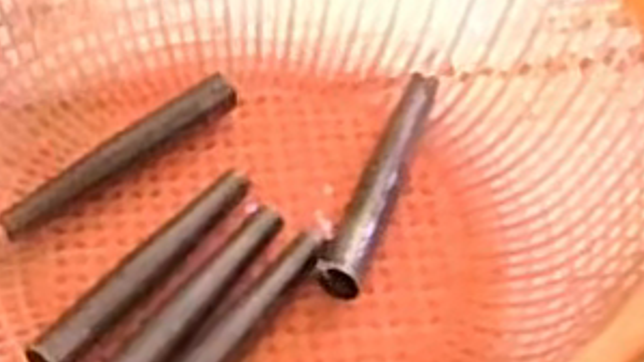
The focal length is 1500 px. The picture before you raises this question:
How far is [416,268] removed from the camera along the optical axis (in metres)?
0.761

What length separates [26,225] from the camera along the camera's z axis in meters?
0.755

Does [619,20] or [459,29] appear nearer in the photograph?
[619,20]

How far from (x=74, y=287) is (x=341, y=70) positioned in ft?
0.678

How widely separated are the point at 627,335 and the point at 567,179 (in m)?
0.194

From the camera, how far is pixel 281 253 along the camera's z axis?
0.747m

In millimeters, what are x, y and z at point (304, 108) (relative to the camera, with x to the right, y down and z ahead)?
(-10, -40, 826)

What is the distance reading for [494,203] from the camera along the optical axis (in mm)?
794

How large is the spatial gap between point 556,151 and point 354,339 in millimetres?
148

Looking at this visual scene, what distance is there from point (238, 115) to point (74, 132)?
9.0 cm

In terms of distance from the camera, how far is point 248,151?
2.622ft

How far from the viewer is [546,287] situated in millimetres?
749

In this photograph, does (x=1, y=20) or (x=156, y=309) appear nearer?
(x=156, y=309)

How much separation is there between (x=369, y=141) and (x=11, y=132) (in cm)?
19.1

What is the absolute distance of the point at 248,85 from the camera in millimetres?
844

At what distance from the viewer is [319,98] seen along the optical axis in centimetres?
83.3

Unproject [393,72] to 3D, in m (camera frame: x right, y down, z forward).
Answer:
(0.040, -0.061, 0.847)

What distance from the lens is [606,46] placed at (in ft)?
2.461

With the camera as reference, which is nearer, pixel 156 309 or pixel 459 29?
pixel 156 309

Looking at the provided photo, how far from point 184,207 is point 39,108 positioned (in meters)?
0.101

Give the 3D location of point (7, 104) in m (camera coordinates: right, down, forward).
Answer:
(-0.168, -0.041, 0.794)
